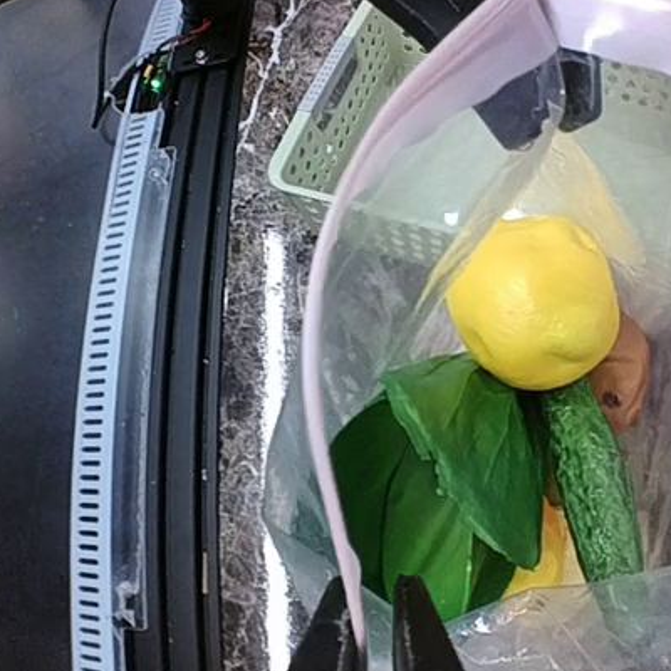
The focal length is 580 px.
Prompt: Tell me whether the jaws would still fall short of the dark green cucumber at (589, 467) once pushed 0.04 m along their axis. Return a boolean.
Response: True

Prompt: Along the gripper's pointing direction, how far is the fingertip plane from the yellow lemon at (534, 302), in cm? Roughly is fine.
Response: Moving straight along its axis, the tool tip reaches the level of the yellow lemon at (534, 302) after 11 cm.

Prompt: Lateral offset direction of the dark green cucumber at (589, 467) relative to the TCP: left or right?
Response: With the gripper as reference, the dark green cucumber at (589, 467) sits to the right.

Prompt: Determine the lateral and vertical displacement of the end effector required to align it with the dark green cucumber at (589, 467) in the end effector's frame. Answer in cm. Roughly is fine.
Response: The in-plane displacement from the gripper axis to the dark green cucumber at (589, 467) amounts to 7 cm right and 4 cm down.

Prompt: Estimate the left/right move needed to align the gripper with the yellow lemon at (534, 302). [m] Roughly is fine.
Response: The arm's lateral step to align the jaws with the yellow lemon at (534, 302) is 0.05 m right.

